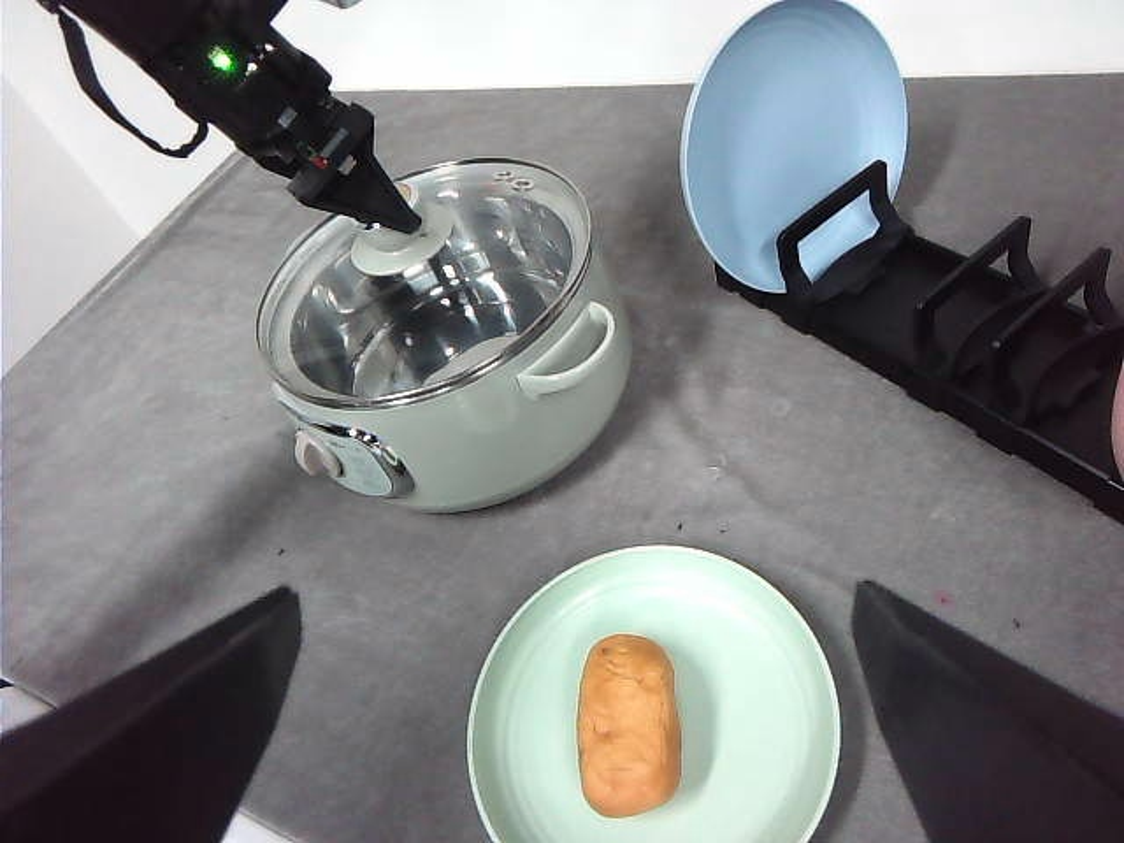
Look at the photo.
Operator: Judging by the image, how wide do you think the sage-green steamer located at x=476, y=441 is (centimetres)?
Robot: 22.6
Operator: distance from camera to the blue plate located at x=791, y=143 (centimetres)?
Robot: 58.3
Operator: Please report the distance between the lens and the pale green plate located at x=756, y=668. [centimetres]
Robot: 43.9
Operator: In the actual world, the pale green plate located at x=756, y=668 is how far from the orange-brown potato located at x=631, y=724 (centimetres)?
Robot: 8.5
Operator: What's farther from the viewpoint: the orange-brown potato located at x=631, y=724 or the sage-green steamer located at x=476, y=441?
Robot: sage-green steamer
